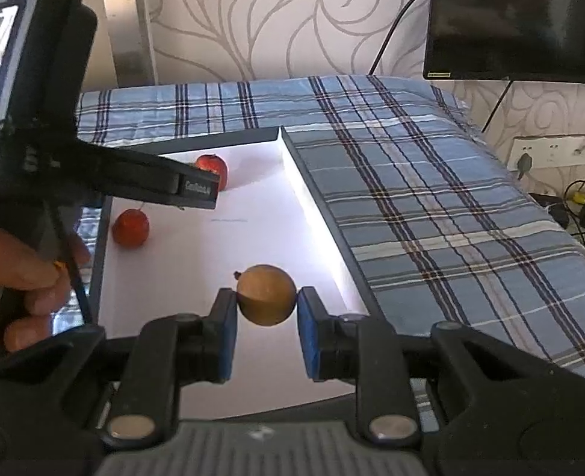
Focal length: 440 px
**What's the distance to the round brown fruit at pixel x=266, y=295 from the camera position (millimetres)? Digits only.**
134

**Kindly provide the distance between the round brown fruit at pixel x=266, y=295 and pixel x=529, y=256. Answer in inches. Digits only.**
11.7

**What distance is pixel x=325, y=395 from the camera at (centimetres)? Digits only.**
26.0

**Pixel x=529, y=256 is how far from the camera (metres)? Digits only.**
0.344

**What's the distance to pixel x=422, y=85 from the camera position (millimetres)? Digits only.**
624

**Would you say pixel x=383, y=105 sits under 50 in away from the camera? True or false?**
true

